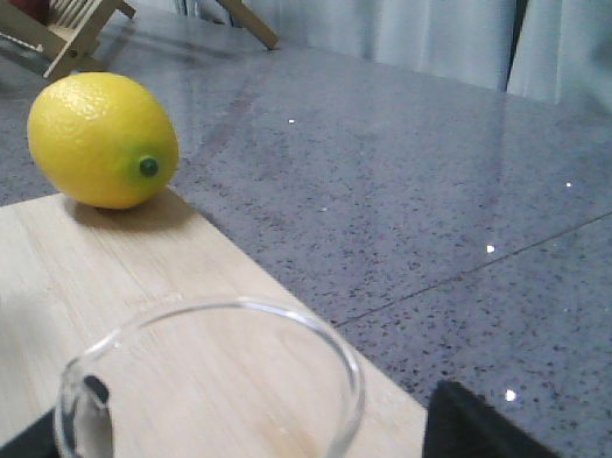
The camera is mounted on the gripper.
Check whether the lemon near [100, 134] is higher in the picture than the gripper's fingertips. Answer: Yes.
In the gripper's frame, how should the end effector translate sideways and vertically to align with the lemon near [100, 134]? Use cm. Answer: It's 7.4 cm to the left and 3.7 cm up.
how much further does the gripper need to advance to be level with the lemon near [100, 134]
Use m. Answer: Around 0.158 m to go.
